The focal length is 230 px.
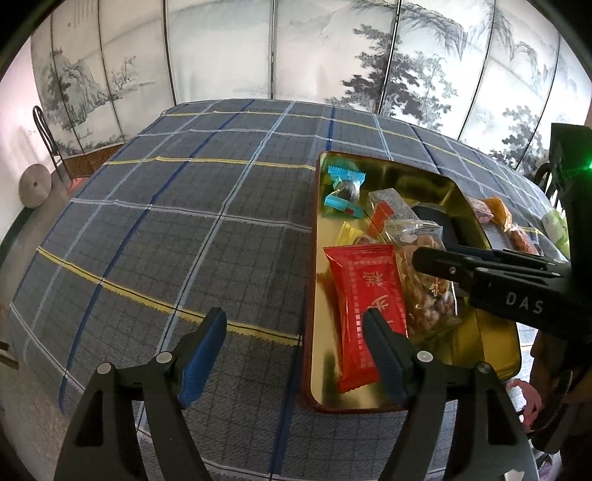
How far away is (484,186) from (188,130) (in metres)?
0.610

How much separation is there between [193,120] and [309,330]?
0.496 m

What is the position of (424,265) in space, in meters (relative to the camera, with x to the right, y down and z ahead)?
(0.090, 0.009, 0.140)

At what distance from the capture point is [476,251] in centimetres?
14.0

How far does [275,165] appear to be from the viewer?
0.960 feet

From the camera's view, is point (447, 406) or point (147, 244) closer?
point (447, 406)

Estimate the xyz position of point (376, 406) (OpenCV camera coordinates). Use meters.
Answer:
(0.058, 0.111, 0.129)

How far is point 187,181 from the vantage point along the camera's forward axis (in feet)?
0.877

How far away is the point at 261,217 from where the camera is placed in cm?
23.1

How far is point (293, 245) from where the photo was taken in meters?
0.212

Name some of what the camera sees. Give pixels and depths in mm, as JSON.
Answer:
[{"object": "plaid tablecloth", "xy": [167, 221], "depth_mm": 223}]

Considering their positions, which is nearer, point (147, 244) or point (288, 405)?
point (288, 405)

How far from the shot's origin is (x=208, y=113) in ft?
1.421

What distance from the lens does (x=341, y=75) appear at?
738 mm

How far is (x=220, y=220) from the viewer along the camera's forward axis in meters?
0.227

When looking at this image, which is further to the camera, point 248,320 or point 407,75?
point 407,75

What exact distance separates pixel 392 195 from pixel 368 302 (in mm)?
129

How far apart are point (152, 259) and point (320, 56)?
38.89 inches
